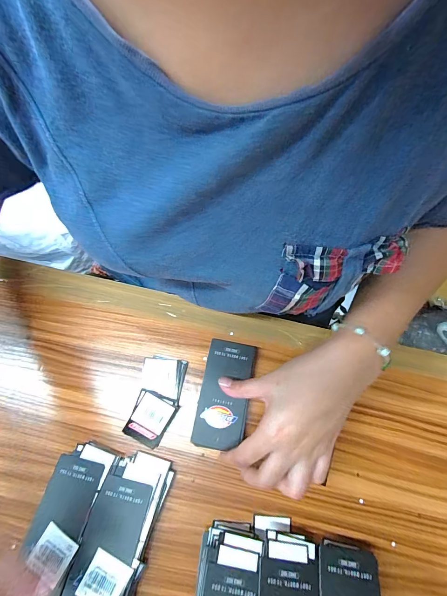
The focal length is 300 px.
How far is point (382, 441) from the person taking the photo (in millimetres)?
322

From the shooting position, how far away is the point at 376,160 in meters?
0.153

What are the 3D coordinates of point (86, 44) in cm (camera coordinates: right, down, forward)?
(-6.0, -11.1, 13.3)

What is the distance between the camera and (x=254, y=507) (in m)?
0.302

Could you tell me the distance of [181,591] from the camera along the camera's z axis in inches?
11.16

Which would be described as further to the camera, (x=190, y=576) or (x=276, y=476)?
(x=190, y=576)

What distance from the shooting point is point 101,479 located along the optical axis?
11.53 inches

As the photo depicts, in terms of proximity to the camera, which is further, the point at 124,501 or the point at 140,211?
the point at 124,501

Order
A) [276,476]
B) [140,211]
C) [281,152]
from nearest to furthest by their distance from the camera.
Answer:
1. [281,152]
2. [140,211]
3. [276,476]

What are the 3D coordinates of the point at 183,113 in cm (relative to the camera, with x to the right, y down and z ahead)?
(-2.0, -9.2, 15.1)

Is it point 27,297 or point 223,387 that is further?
point 27,297

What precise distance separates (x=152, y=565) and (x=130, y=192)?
33.3 centimetres

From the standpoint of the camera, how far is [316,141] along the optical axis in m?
0.148

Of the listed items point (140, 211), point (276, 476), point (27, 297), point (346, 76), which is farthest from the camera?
point (27, 297)

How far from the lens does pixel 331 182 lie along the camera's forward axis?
0.532 feet

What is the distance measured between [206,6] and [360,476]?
1.254ft

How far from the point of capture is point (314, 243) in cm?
18.5

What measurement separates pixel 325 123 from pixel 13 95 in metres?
0.158

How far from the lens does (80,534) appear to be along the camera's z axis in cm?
27.3

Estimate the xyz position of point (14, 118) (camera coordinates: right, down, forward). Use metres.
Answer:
(-0.116, -0.099, 0.168)

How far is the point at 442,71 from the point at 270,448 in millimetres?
250

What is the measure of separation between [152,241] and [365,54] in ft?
0.496

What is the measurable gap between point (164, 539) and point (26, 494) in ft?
0.475
